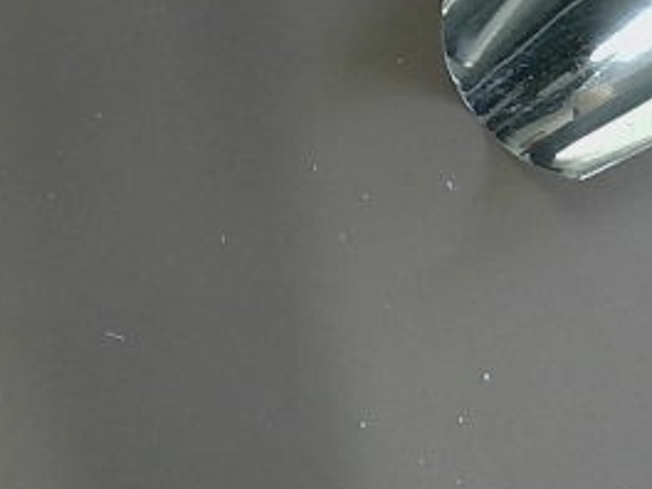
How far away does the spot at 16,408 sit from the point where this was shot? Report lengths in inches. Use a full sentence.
The estimated depth of the spot at 16,408 from the camera is 15.4 in.
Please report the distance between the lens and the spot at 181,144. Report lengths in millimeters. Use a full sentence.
The spot at 181,144 appears at a camera distance of 376 mm.
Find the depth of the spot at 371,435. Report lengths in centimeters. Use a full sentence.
In this image, the depth of the spot at 371,435 is roughly 37.8 cm.
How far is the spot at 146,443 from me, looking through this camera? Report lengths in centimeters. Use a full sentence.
In camera coordinates, the spot at 146,443 has a depth of 38.7 cm.
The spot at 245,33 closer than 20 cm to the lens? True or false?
False
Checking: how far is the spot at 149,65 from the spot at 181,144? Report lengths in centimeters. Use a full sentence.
Taking depth into account, the spot at 149,65 and the spot at 181,144 are 2.8 cm apart.
